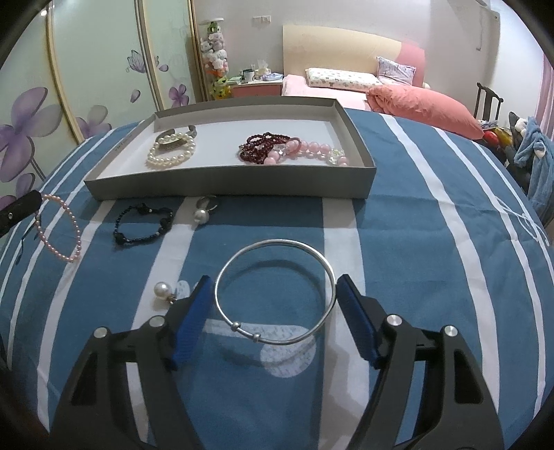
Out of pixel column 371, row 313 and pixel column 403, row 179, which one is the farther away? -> The farther one is pixel column 403, row 179.
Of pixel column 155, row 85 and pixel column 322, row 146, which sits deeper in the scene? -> Pixel column 155, row 85 sits farther back.
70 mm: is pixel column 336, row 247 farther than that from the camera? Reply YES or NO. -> YES
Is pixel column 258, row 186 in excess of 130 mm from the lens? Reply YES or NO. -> YES
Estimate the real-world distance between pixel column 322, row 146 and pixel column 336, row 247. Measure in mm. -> Straight line: 123 mm.
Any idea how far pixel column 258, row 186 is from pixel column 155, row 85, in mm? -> 1611 mm or so.
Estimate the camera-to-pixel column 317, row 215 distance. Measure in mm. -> The depth is 172 mm.
